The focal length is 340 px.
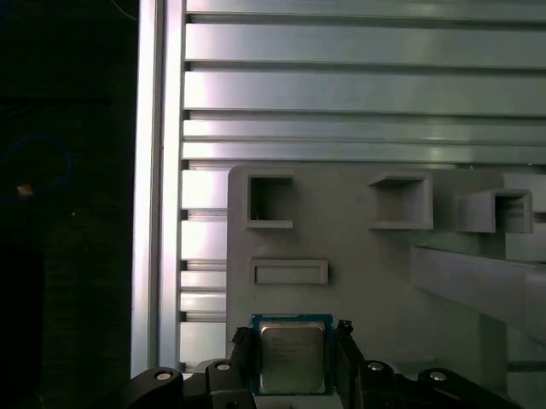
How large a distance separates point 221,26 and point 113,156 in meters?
0.98

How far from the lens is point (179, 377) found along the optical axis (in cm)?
10.5

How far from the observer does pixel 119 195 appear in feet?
3.68

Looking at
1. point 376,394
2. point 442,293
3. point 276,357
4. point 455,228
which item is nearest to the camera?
point 376,394

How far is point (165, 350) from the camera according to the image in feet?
0.87

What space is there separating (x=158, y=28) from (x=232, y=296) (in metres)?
0.22

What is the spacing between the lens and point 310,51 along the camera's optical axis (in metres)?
0.27

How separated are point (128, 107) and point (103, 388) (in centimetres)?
94.0

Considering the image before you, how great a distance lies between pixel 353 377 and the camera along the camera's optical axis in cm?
11.5

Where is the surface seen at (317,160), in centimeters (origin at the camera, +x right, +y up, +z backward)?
(3.7, 3.9, -27.0)

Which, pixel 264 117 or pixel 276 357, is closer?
pixel 276 357

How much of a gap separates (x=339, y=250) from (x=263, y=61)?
6.41 inches

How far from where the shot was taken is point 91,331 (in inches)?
43.43

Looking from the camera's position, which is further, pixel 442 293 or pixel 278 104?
pixel 278 104

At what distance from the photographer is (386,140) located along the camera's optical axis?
10.74 inches

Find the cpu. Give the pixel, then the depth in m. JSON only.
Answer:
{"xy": [290, 353], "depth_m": 0.151}

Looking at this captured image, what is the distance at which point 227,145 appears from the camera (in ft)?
0.89

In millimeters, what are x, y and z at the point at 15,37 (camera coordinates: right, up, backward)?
(-876, 587, -1145)
